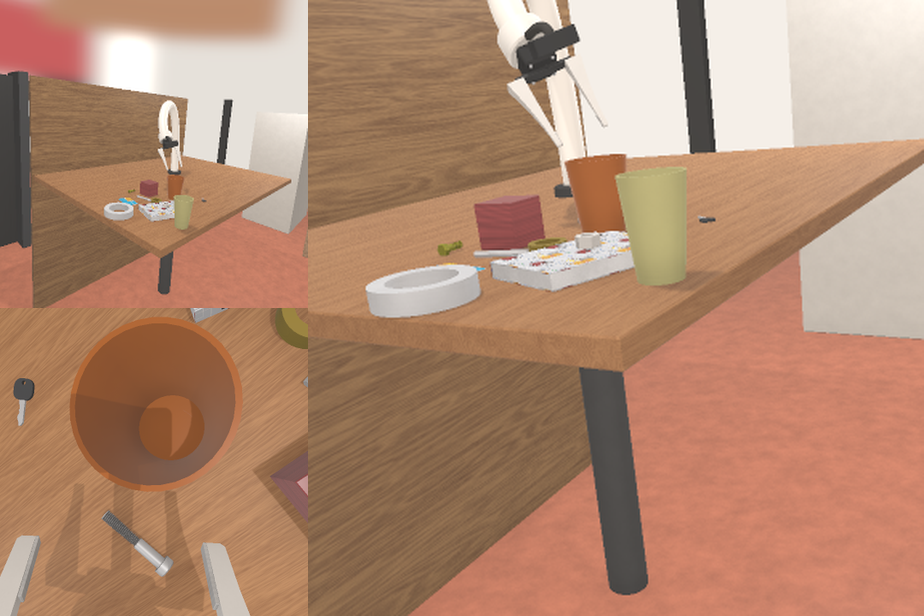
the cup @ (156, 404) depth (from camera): 23.8 centimeters.
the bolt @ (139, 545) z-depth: 23.1 centimeters.
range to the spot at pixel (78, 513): 25.3 centimeters.
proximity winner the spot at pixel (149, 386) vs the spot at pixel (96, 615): The spot at pixel (149, 386).
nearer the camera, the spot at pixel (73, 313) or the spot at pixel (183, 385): The spot at pixel (183, 385).
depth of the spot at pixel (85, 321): 25.2 centimeters.
